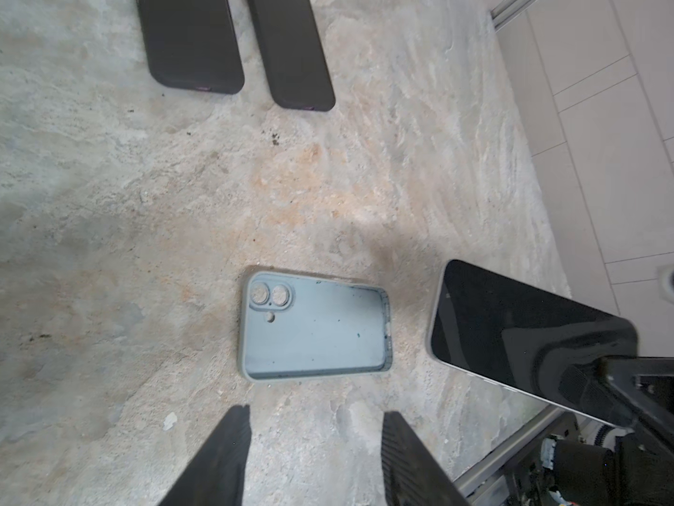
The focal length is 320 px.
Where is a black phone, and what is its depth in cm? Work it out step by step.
Location: (510, 332)
Edge pixels: (521, 391), (555, 294)
Size in pixels = √((555 − 521)² + (391 − 294)²) = 103 px
Physical size ≈ 7.0 cm
Distance from the camera = focal length × physical size ÷ size in pixels = 320 × 7.0 ÷ 103 = 21.7 cm
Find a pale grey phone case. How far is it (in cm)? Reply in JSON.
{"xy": [320, 334], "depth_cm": 26.9}
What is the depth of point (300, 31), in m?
0.329
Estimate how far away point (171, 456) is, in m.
0.192
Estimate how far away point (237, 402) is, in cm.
22.1
